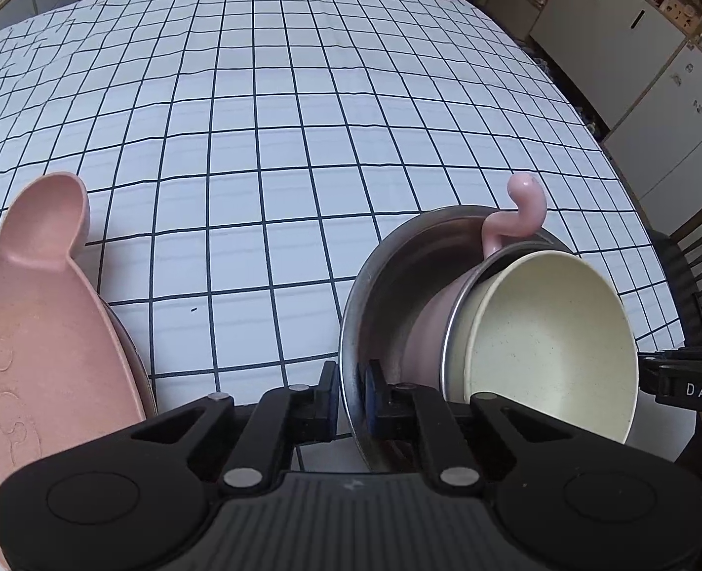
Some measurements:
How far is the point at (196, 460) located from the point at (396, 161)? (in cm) 26.6 centimeters or so.
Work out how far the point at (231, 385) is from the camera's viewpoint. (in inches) The depth is 7.5 inches.
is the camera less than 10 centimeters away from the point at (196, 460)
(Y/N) Y.
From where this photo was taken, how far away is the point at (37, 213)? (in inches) Roughly 6.1 inches.
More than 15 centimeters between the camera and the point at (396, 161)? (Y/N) Y.
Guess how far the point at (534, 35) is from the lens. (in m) Maybe 1.864 meters.
